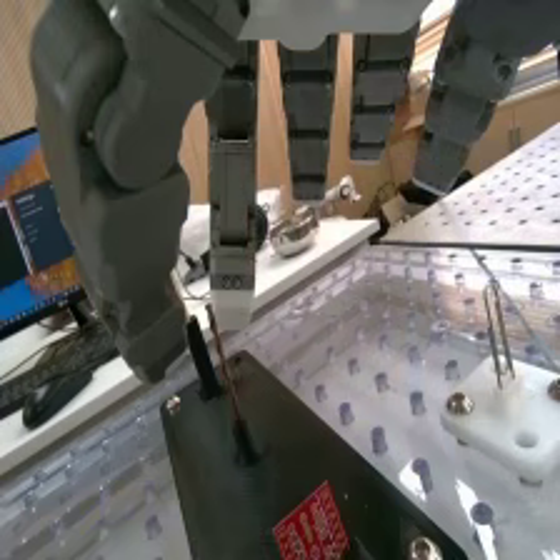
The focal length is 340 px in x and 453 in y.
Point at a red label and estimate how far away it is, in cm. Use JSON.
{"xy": [313, 523], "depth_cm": 9.8}
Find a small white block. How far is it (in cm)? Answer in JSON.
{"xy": [486, 431], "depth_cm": 12.2}
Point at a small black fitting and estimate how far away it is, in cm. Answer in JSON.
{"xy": [246, 441], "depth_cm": 15.6}
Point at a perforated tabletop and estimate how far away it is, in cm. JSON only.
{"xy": [373, 376], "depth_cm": 18.8}
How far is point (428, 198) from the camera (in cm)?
232.8
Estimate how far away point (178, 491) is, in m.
0.159
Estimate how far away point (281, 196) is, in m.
1.160
